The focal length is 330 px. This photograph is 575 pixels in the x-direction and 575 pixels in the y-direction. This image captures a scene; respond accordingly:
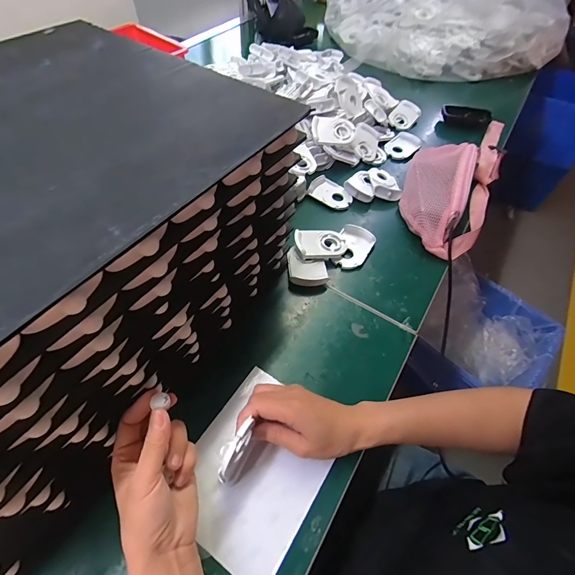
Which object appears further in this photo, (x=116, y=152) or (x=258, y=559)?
(x=258, y=559)

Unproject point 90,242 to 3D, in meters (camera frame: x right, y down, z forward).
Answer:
(-0.126, -0.029, 0.211)

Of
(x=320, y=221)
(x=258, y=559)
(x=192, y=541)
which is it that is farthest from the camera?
(x=320, y=221)

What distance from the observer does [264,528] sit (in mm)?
325

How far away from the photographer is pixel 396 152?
695mm

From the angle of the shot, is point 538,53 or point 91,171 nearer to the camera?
point 91,171

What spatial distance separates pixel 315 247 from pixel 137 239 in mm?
337

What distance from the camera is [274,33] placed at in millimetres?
984

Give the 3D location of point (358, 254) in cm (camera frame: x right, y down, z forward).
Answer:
(11.4, -5.3, 53.4)

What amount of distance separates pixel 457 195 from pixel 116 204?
0.504 m

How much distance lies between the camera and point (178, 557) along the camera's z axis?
0.263m

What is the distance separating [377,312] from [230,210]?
268 millimetres

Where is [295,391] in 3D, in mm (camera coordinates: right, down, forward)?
(8, 110, 349)

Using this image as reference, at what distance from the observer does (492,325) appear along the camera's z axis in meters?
1.077

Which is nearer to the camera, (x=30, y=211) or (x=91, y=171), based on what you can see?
(x=30, y=211)

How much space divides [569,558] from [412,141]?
720 mm

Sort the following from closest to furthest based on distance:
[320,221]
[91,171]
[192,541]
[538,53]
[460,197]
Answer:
[91,171] < [192,541] < [460,197] < [320,221] < [538,53]

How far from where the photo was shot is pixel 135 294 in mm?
253

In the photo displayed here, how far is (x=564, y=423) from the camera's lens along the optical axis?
11.33 inches

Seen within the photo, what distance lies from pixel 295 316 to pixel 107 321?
274mm

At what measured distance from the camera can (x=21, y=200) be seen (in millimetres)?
227

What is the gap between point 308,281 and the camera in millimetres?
487

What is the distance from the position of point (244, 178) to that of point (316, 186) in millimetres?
340
